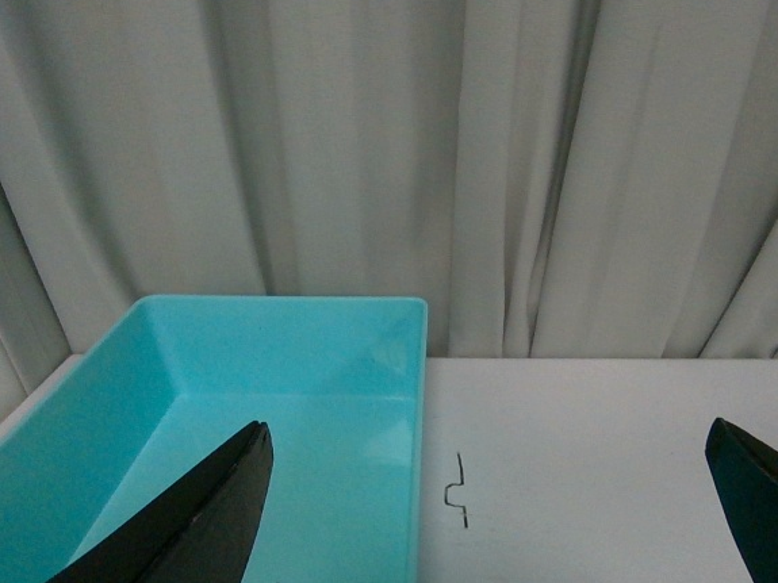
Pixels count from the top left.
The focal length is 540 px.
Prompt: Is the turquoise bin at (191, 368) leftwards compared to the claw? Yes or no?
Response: Yes

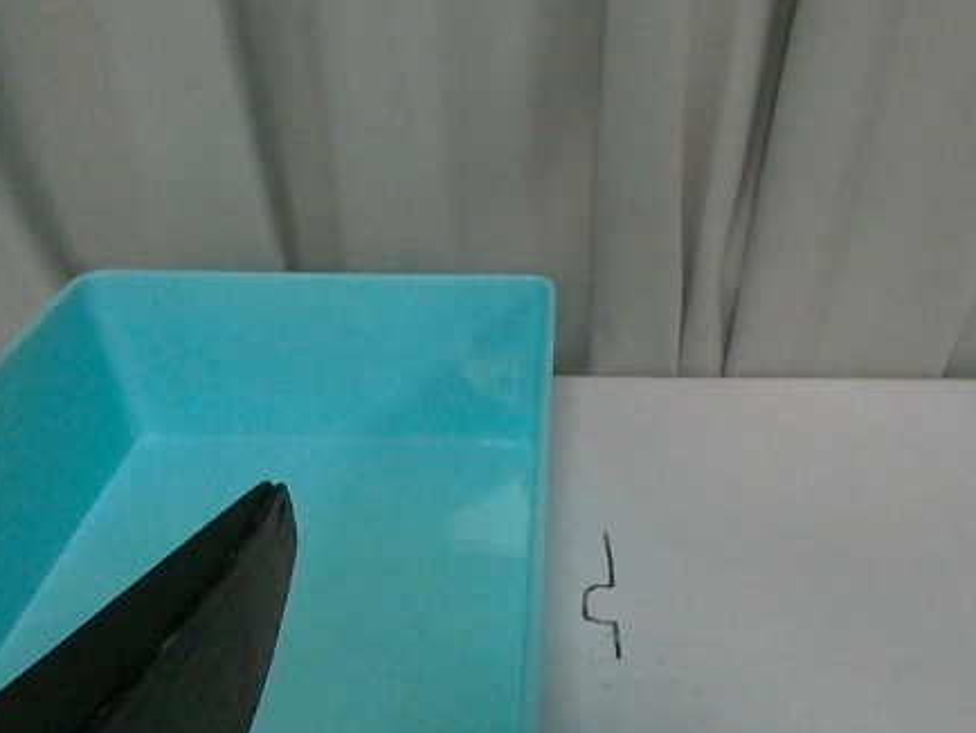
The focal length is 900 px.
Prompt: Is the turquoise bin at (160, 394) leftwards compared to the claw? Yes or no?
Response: Yes

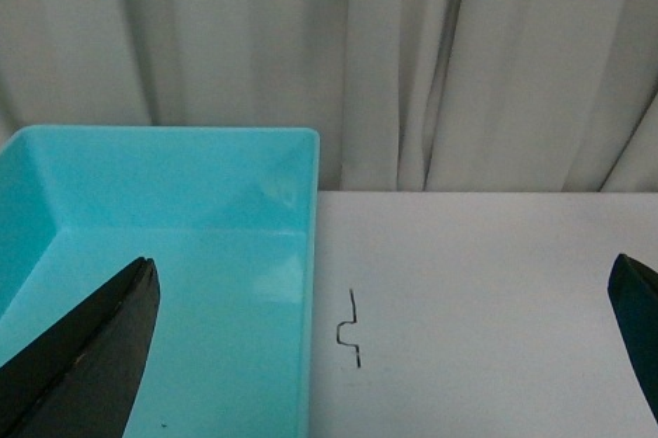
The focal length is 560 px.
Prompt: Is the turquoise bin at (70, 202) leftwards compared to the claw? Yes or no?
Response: Yes

